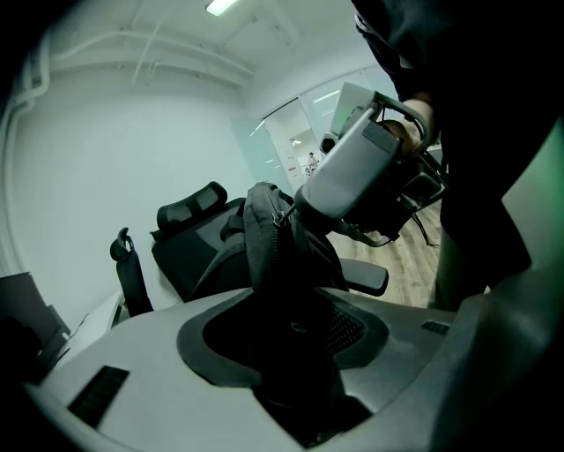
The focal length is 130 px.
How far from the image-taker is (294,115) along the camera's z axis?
2.576 m

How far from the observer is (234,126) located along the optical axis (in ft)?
7.275

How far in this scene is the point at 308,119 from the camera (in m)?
2.280

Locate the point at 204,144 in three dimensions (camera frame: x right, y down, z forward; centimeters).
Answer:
(-119.5, -120.7, 170.8)

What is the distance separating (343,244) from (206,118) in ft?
9.401

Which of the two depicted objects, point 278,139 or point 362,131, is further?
point 278,139

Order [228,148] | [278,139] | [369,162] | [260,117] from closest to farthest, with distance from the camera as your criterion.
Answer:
[369,162] < [228,148] < [260,117] < [278,139]

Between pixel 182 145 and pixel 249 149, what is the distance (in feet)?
4.340

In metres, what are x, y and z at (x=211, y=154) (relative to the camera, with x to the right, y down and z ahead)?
(-1.104, -1.048, 1.787)

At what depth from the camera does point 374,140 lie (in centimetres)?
6.1

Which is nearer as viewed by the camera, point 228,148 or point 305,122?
point 228,148

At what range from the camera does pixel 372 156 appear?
2.41 inches

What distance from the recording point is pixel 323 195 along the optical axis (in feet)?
0.209

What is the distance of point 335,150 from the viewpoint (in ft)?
0.211

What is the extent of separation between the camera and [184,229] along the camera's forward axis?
55.3 cm

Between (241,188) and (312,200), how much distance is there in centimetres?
232.8

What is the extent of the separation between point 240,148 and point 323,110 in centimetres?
180.5

